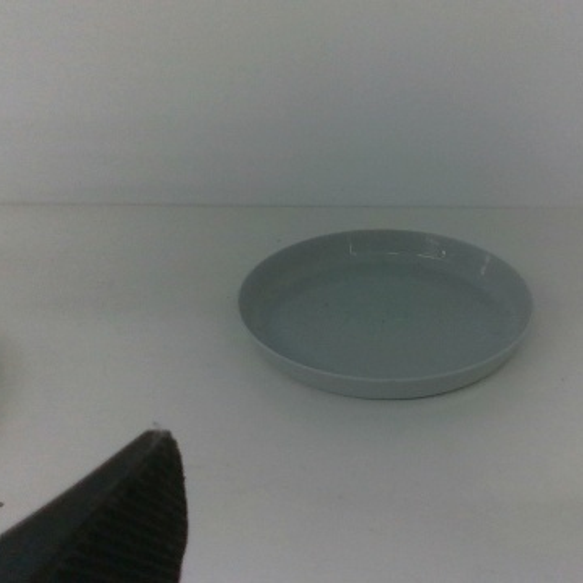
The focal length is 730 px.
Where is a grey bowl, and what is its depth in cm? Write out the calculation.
Pixel: (386, 313)
Opposite edges: (242, 314), (530, 314)
Size in the image = 530 - 242 = 288 px
Actual size ~ 18.0 cm
Distance from the camera = focal length * actual size / size in the image = 730 * 18.0 / 288 = 45.6 cm
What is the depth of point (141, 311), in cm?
47.9
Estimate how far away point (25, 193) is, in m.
0.639
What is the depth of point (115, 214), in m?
0.613
